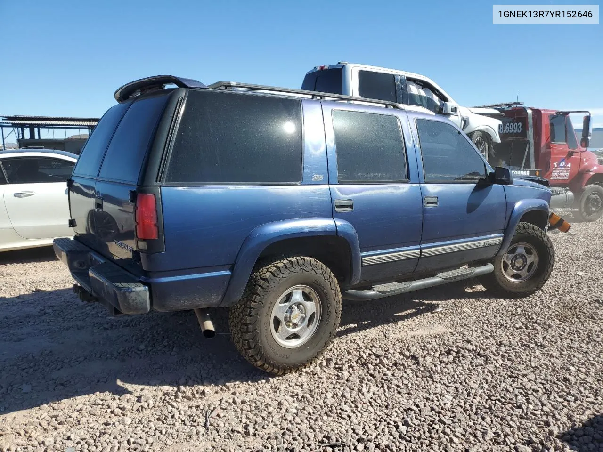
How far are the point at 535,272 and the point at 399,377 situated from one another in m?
2.70

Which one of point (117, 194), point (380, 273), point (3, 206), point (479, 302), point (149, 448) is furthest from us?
point (3, 206)

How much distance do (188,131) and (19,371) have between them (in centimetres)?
211

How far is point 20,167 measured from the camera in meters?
6.27

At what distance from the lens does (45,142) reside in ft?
50.4

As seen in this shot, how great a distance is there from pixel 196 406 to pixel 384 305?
2.46 m

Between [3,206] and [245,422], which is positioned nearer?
[245,422]

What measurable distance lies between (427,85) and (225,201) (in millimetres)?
6759

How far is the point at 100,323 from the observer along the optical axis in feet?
13.7

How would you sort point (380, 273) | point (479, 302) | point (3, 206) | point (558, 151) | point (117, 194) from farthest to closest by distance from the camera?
1. point (558, 151)
2. point (3, 206)
3. point (479, 302)
4. point (380, 273)
5. point (117, 194)

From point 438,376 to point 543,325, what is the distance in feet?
5.21

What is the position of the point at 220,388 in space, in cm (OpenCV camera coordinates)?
(-55, 110, 312)

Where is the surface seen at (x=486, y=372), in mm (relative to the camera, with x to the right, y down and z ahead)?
(1337, 1058, 3336)

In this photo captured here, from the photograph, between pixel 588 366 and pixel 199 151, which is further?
pixel 588 366

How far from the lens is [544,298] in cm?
505

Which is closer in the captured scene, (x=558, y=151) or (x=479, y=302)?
(x=479, y=302)

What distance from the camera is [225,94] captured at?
120 inches

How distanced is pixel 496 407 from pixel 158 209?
240 centimetres

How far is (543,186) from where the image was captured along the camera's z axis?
530 cm

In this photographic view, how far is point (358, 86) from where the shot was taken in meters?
7.61

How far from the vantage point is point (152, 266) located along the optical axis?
2.72 metres

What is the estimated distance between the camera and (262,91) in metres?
3.39

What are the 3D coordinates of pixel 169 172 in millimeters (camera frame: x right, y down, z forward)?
(-788, -322, 2760)
